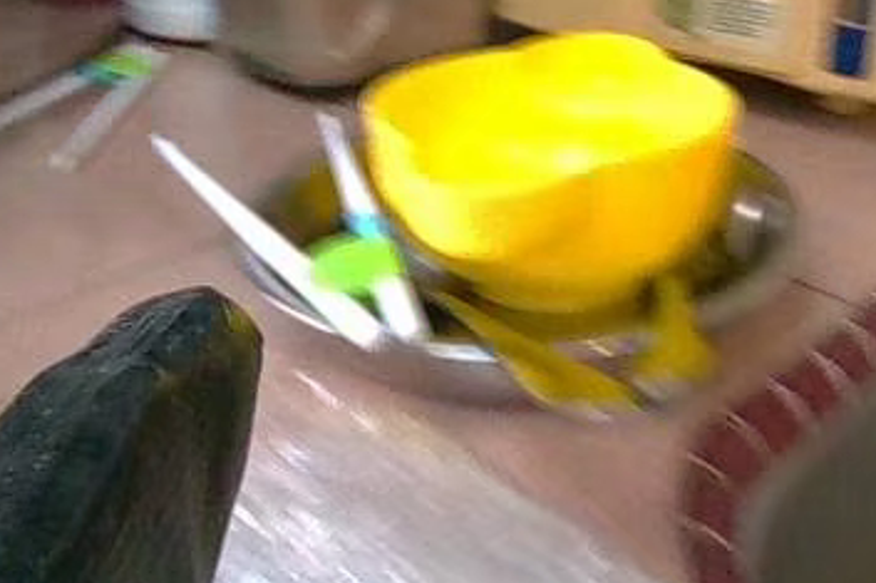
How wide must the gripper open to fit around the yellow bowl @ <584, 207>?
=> 92 mm
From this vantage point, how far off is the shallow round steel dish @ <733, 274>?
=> 262 mm
